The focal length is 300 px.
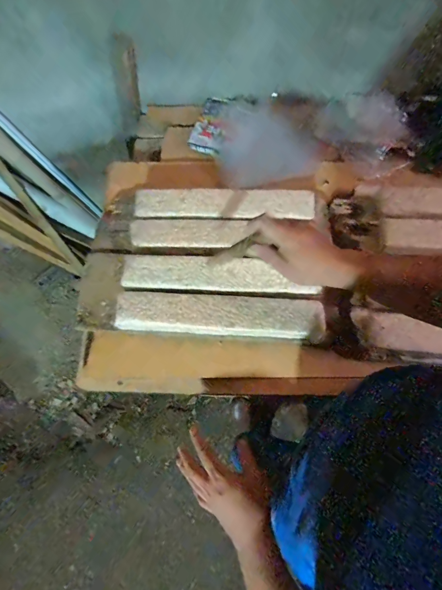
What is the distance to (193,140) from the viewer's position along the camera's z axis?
733 millimetres

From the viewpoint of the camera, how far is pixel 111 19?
0.664m

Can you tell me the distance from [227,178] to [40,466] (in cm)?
152.4

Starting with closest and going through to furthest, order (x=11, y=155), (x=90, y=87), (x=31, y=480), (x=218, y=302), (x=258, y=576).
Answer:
(x=258, y=576) → (x=218, y=302) → (x=90, y=87) → (x=11, y=155) → (x=31, y=480)

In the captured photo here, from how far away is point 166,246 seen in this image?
60.0cm

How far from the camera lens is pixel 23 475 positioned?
1377 millimetres

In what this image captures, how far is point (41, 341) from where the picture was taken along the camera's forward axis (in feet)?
5.545

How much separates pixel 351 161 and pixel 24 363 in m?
1.737

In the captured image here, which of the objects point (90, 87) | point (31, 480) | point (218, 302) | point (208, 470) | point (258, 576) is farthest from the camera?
point (31, 480)

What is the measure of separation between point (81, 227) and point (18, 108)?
20.54 inches

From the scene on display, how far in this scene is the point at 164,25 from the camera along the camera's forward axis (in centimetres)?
68.2

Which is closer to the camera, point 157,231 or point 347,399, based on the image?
point 347,399

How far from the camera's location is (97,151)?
1.020 metres

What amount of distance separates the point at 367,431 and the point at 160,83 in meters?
0.918

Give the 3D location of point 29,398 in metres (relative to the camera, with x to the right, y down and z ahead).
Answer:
(-0.951, 0.514, 1.504)

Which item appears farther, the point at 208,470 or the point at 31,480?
the point at 31,480

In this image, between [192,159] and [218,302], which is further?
[192,159]

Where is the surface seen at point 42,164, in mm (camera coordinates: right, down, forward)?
(-607, -443, 1029)

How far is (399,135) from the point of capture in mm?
759

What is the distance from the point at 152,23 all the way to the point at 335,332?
0.775 m

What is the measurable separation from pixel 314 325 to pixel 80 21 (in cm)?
81.3

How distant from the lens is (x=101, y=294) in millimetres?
611

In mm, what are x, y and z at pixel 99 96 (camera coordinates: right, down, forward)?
(-332, -544, 831)
